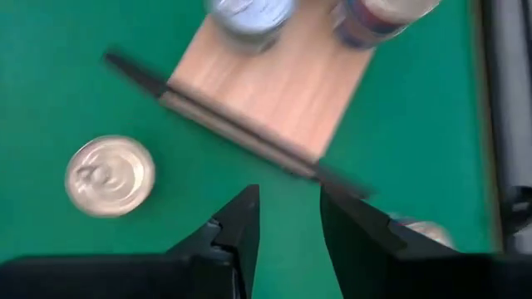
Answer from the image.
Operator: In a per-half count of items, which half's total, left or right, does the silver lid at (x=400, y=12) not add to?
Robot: left
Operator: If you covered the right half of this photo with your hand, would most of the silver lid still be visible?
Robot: no
